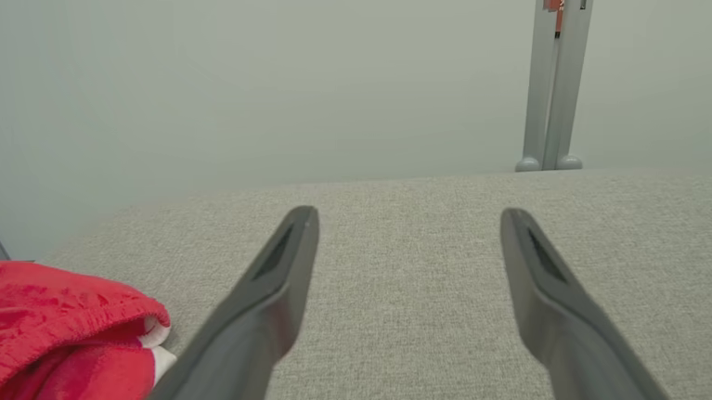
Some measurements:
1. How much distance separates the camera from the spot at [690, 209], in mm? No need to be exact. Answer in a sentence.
I'd say 326 millimeters.
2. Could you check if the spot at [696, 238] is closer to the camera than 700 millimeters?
yes
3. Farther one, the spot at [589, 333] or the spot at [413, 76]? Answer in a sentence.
The farther one is the spot at [413, 76].
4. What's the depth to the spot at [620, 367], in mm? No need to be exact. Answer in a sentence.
The spot at [620, 367] sits about 64 millimeters away.
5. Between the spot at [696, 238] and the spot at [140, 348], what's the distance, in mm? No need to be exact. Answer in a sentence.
I get 356 millimeters.
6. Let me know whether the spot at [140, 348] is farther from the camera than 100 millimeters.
yes
